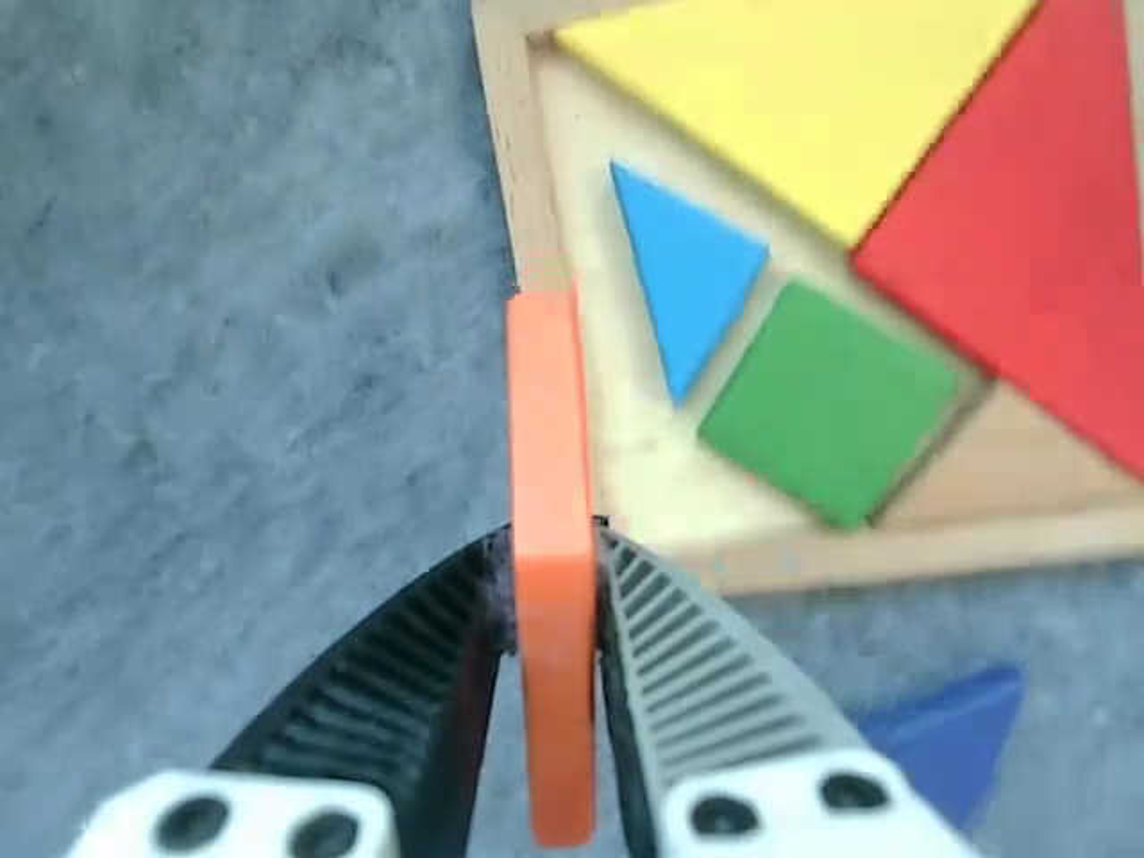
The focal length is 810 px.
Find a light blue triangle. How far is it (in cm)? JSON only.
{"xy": [698, 263], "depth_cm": 15.5}
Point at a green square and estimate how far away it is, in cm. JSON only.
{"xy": [828, 406], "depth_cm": 15.3}
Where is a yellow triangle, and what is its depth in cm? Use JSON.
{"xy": [824, 97], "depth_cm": 14.6}
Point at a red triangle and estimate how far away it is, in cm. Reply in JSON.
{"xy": [1007, 242], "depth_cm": 14.4}
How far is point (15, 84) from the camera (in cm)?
18.2
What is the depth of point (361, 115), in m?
0.170
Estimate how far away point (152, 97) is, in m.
0.177
